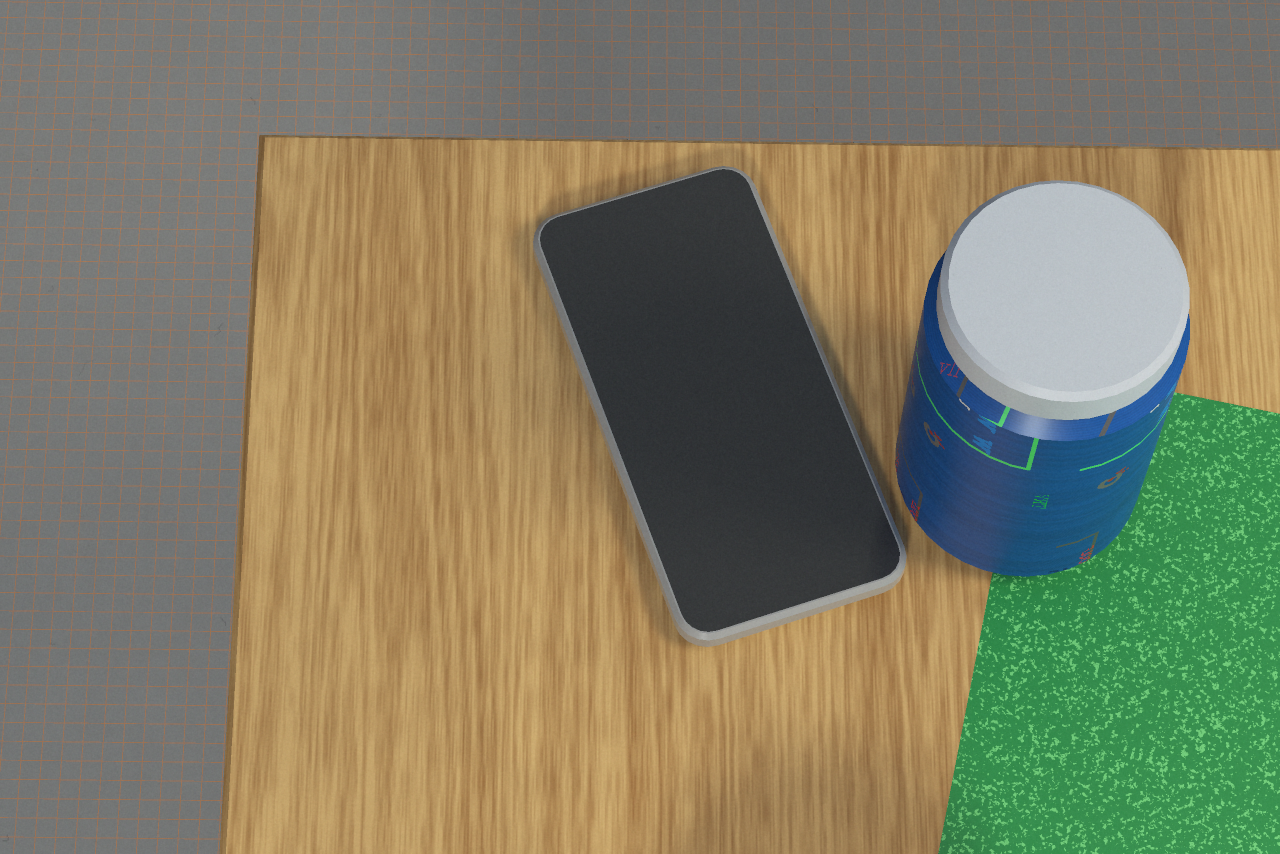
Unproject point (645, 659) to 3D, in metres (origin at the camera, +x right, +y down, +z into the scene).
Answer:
(0.002, 0.067, 1.056)

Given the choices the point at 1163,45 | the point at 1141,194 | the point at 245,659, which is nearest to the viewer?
the point at 245,659

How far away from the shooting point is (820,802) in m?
1.04

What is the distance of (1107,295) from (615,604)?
0.18 m

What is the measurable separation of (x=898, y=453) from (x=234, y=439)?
799mm

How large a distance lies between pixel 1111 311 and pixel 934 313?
0.161 ft

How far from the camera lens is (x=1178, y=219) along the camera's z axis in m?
1.12

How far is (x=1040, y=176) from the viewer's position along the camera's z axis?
3.699 feet

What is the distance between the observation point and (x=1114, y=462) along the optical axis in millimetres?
1002

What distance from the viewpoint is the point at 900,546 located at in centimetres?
106.4

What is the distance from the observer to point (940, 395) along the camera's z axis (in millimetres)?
996

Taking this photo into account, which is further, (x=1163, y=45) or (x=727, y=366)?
(x=1163, y=45)

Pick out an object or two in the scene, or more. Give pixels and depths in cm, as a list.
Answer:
- jar (1041, 377): 96.5 cm

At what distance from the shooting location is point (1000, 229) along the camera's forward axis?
98.4 cm

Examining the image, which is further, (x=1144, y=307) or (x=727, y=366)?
(x=727, y=366)

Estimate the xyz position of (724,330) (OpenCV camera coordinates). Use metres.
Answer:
(0.025, -0.029, 1.093)

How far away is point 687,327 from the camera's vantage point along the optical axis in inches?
43.04

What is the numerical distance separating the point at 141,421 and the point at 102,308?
0.07m
